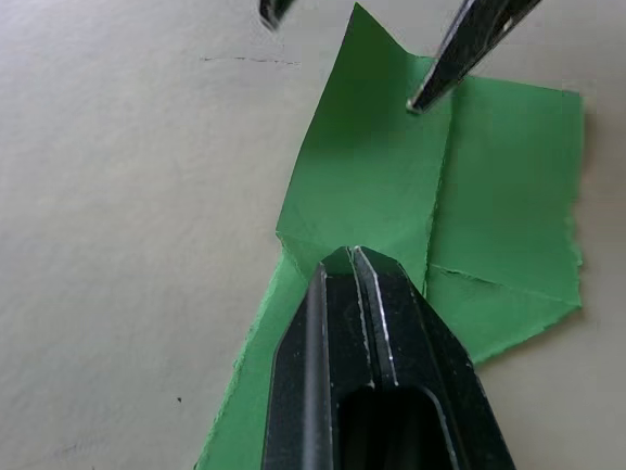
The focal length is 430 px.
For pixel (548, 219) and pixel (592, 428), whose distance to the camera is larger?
pixel (548, 219)
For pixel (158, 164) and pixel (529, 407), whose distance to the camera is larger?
pixel (158, 164)
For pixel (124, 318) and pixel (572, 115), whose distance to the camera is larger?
pixel (572, 115)
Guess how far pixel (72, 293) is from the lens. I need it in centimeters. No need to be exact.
approx. 10 cm
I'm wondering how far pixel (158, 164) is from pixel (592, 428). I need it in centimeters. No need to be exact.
approx. 12 cm
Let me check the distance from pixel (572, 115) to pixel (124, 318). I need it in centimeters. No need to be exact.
approx. 14 cm
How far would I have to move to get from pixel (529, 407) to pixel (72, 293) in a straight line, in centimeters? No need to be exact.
approx. 11 cm
